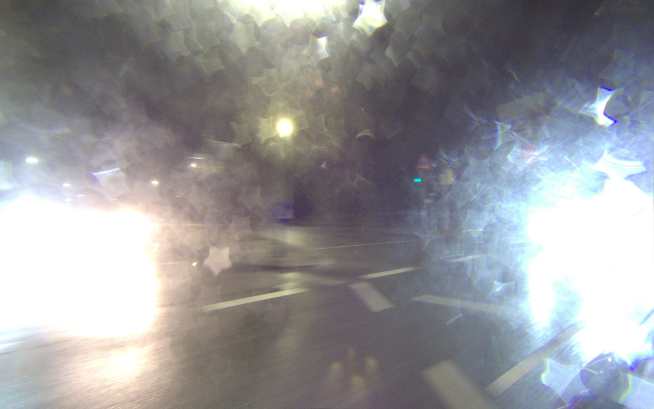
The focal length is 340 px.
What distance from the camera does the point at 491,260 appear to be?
8.23 metres

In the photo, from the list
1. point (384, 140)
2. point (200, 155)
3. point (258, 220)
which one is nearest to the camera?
point (258, 220)

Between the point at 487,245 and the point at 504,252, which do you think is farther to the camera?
the point at 487,245

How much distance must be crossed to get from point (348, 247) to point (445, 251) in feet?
9.28

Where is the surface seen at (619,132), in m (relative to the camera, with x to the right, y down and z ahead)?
(34.93, -7.75, 39.76)

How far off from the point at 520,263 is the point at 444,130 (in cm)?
3286

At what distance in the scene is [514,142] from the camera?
15505 millimetres

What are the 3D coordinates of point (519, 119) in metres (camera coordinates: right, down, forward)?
(8.79, -3.50, 15.10)

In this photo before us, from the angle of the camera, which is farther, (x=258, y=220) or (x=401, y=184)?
(x=401, y=184)

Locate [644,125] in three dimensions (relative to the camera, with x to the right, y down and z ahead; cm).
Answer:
(7571, -1690, 7955)

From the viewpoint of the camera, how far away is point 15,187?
193ft

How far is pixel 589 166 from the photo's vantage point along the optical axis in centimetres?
3639

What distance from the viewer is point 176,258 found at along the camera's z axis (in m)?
9.13

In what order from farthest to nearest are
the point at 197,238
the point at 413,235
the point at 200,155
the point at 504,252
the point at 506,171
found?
1. the point at 506,171
2. the point at 413,235
3. the point at 197,238
4. the point at 200,155
5. the point at 504,252

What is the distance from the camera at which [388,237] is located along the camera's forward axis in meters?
13.9

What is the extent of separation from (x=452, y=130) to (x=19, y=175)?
6904 cm

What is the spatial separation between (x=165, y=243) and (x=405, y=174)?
25249mm

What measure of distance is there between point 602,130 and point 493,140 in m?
20.6

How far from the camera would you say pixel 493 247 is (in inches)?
405

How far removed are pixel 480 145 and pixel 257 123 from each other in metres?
28.9

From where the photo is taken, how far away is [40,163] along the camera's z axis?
6998 cm

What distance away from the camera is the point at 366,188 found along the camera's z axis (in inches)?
1389

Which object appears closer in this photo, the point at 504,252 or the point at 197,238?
the point at 504,252
